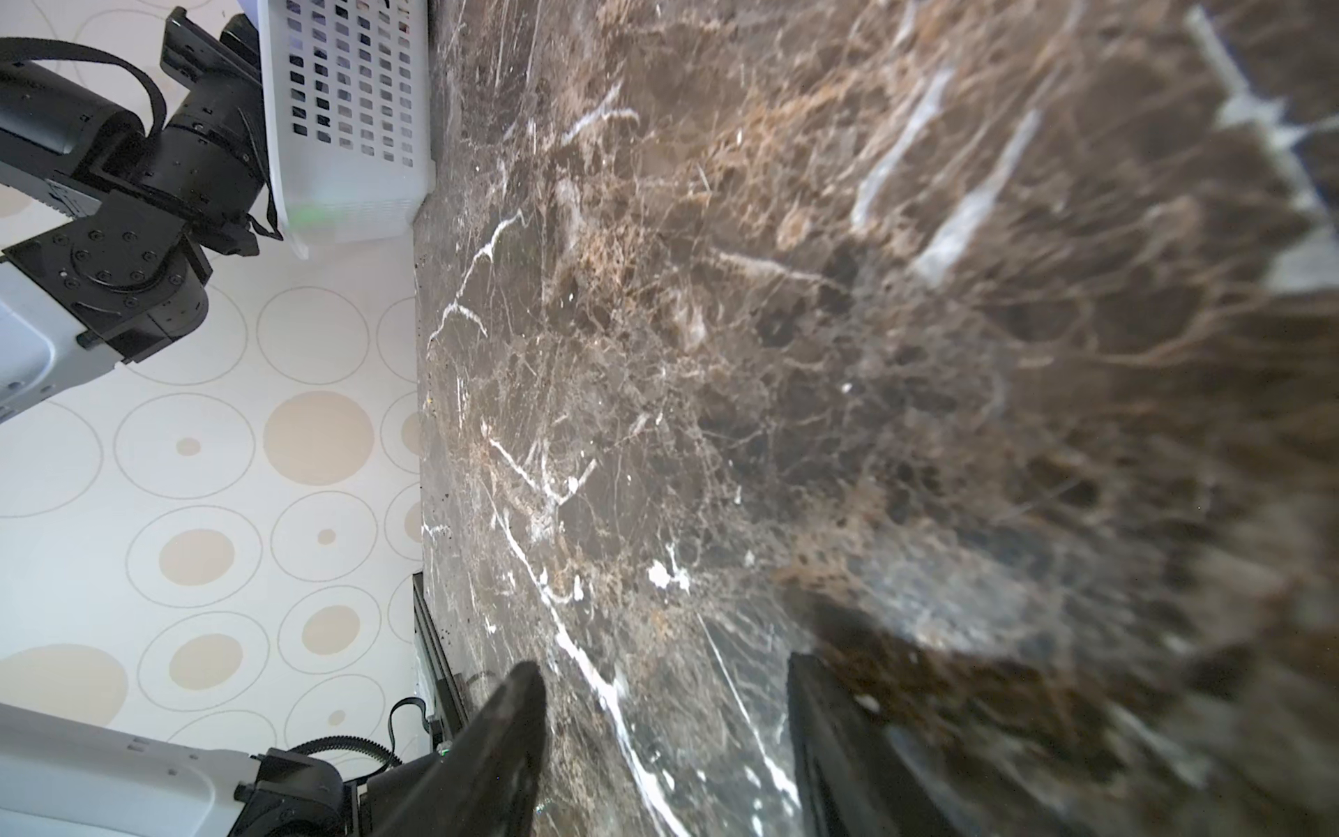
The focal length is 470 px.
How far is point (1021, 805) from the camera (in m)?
0.067
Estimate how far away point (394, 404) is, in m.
0.596
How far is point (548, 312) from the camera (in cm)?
20.5
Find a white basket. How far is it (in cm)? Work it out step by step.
Pixel: (341, 50)
Endpoints: (266, 129), (429, 121)
Apparent size = √((429 − 266)² + (129 − 121)²) = 163 px
Real size ≈ 11.4 cm
Depth = focal length × real size ÷ apparent size = 470 × 11.4 ÷ 163 = 32.9 cm
